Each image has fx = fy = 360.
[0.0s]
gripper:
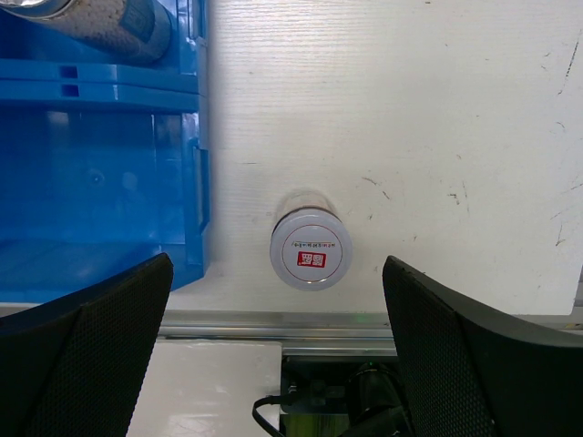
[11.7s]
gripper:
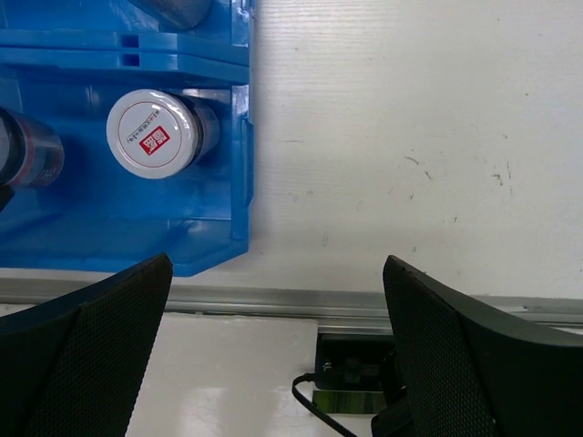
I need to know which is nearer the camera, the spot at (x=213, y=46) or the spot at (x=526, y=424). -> The spot at (x=526, y=424)
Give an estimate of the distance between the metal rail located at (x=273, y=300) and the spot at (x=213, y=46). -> 255 millimetres
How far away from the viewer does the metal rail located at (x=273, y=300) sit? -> 390 millimetres
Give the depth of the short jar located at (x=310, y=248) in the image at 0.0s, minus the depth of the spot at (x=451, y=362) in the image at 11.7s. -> 175 millimetres
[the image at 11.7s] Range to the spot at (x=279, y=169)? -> 347 millimetres
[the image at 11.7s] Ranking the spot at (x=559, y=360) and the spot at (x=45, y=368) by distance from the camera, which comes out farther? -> The spot at (x=45, y=368)
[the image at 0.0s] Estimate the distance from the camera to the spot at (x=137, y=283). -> 117 millimetres
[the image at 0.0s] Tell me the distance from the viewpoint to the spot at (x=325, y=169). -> 342 millimetres
